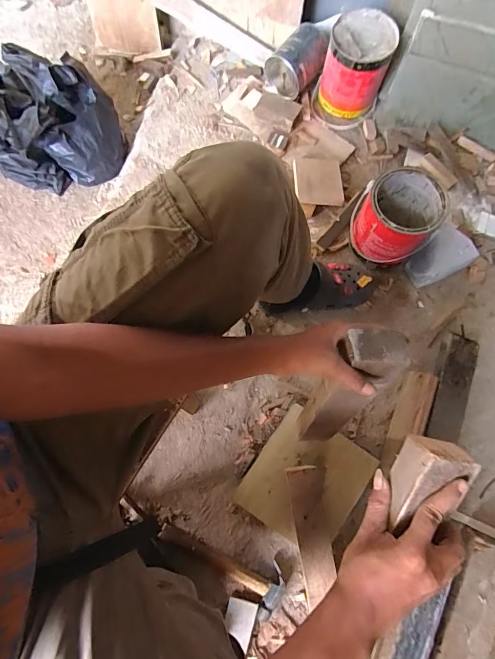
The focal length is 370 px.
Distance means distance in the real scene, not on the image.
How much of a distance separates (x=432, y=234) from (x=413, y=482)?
0.558 metres

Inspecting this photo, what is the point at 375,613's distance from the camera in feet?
1.026

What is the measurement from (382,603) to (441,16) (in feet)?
3.740

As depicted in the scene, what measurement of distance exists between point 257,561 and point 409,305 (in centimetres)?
62.9

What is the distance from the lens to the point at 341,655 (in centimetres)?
29.1

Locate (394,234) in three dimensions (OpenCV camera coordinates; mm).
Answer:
(290, -184, 747)

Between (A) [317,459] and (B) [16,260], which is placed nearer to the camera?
(A) [317,459]

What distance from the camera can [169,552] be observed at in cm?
63.9

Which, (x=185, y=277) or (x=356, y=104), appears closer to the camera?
(x=185, y=277)

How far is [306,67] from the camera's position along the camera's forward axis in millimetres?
932

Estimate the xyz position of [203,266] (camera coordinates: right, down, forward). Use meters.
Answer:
(-0.040, -0.055, 0.334)

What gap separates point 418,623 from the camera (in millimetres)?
575

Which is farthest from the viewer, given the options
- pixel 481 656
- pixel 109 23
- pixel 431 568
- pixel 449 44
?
pixel 109 23

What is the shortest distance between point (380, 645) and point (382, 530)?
1.297ft

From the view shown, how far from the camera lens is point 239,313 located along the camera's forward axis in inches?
15.87

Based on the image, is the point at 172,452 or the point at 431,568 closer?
the point at 431,568

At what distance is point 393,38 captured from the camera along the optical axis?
2.949 ft

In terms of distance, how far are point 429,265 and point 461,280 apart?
0.124 meters

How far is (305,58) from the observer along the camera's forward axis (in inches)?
36.65

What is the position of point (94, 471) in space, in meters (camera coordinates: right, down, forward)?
(-0.166, 0.156, 0.387)

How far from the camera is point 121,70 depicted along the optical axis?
3.523 ft

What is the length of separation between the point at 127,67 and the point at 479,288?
1.101 metres

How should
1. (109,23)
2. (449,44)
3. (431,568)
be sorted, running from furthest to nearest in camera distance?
(109,23)
(449,44)
(431,568)
